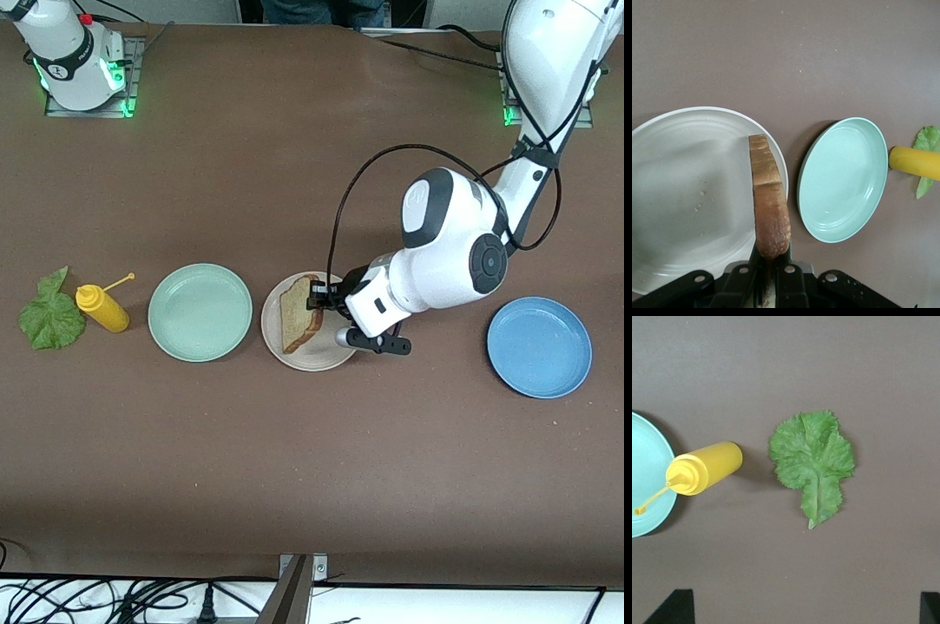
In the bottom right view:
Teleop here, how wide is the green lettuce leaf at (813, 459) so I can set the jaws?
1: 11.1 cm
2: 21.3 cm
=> 1: 11.1 cm
